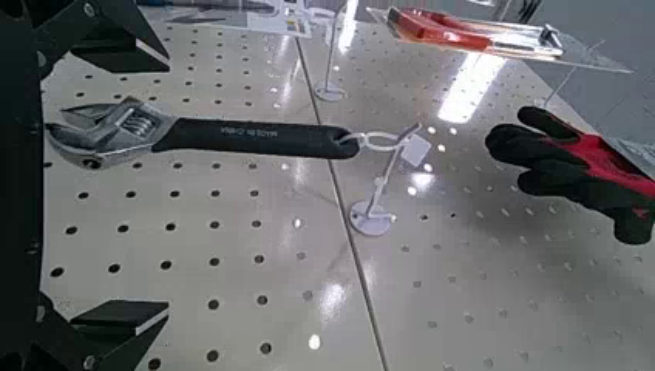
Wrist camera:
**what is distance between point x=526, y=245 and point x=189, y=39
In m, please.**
0.416 meters

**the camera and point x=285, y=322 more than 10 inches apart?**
no

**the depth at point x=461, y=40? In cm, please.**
32.3 centimeters

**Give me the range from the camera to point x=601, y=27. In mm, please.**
1271 millimeters

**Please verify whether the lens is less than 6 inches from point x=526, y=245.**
no

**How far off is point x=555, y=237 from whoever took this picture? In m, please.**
0.303 meters

